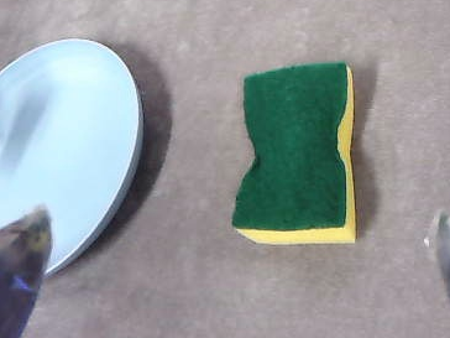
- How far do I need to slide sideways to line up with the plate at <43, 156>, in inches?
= 6 to the left
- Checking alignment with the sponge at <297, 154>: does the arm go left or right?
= right
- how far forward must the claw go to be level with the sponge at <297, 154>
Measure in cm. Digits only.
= 17
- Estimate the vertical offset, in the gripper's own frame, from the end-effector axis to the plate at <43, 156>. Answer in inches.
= 4 down
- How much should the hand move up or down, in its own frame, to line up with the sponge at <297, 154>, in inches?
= 2 down
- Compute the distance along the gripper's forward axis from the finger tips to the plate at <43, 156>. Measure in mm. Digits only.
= 282
